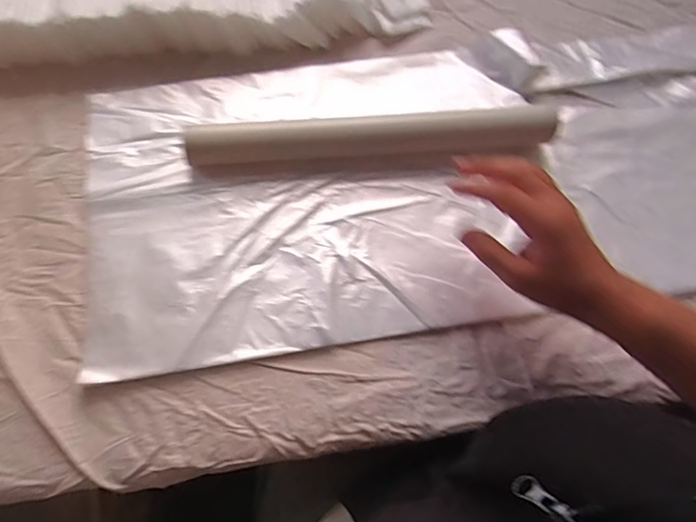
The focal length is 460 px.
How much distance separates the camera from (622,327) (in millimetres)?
350

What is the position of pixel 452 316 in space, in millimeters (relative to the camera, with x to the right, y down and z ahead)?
(87, 47, 415)

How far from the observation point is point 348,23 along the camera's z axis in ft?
1.680

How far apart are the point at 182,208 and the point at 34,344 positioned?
0.568 feet

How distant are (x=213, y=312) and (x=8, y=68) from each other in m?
0.370

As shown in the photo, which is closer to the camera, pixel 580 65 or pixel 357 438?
pixel 357 438

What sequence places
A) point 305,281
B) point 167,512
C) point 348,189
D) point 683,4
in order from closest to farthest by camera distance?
point 305,281 < point 348,189 < point 683,4 < point 167,512

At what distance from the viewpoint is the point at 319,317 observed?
1.295 feet

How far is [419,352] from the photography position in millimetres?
406

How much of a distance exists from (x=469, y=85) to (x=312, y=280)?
288 millimetres

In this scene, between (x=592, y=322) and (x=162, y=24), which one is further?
(x=162, y=24)

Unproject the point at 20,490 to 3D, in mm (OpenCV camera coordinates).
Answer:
(-260, 181, 336)

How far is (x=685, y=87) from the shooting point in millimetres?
537

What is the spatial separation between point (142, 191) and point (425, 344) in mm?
299

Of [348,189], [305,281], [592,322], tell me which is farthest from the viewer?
[348,189]

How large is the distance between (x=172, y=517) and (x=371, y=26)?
2.380ft

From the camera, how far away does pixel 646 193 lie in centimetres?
47.9

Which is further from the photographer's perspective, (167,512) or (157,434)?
(167,512)

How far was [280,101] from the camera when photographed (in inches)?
18.79

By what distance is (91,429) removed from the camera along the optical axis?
0.350m

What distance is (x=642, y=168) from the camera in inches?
19.29

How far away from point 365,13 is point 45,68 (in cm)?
37.4

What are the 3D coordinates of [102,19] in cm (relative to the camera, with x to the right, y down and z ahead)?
(-25.4, -25.0, 42.9)
